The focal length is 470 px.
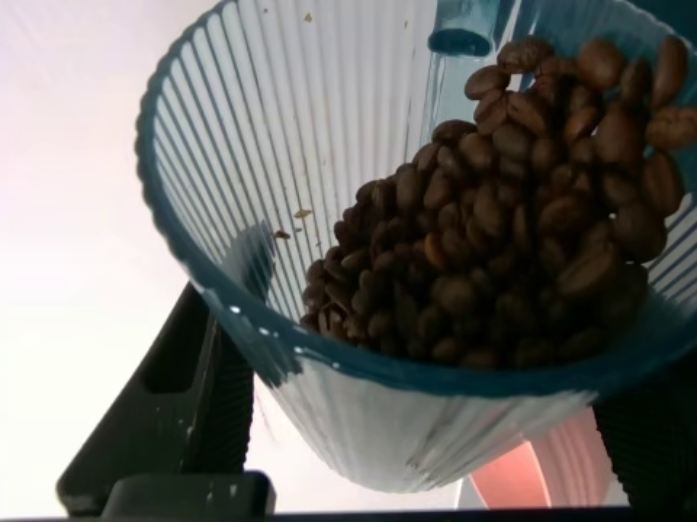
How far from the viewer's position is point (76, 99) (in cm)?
27.0

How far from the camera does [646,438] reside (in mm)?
81

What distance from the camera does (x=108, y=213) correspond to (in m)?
0.31

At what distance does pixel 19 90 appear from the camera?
264 millimetres

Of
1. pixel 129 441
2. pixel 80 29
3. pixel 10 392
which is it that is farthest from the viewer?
pixel 10 392

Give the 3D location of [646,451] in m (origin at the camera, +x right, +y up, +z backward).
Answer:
(0.054, -0.034, -0.081)

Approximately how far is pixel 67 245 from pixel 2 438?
21.4 centimetres

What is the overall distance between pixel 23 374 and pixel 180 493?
393mm

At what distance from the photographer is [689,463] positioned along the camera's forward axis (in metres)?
0.07

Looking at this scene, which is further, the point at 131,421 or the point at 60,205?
the point at 60,205

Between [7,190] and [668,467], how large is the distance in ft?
1.14

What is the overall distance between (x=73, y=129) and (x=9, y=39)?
0.167ft

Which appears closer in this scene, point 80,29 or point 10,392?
point 80,29

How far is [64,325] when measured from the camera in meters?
0.35

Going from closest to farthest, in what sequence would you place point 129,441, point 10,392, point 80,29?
point 129,441 < point 80,29 < point 10,392

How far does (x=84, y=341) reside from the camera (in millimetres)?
365

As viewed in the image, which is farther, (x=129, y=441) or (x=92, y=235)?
(x=92, y=235)

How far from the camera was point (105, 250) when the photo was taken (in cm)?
32.3

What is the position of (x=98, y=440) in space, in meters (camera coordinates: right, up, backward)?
(-0.037, -0.027, -0.071)

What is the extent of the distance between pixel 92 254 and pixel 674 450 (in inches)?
13.37

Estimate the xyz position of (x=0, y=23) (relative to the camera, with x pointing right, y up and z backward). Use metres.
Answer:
(-0.177, 0.121, -0.246)

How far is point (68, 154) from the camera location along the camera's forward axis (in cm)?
28.6

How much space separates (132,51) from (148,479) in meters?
0.26
